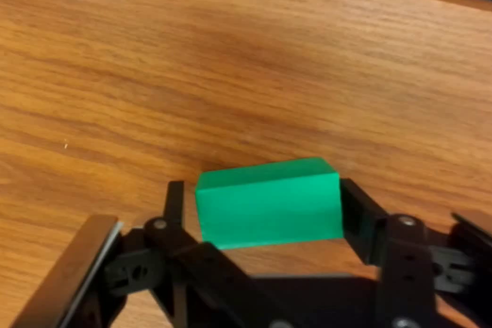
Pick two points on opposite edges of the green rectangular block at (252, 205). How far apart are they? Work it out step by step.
Actual size ≈ 6.1 cm
Edges: (196, 211), (340, 196)
Size in pixels = √((340 − 196)² + (211 − 196)²) = 145 px
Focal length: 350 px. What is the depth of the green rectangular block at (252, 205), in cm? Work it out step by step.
Distance from the camera = focal length × actual size / size in pixels = 350 × 6.1 / 145 = 14.7 cm
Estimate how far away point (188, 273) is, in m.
0.09
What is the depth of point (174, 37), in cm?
17.8
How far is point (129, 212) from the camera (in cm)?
20.5
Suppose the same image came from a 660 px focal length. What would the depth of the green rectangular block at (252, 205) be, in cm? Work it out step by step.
Distance from the camera = focal length × actual size / size in pixels = 660 × 6.1 / 145 = 27.8 cm
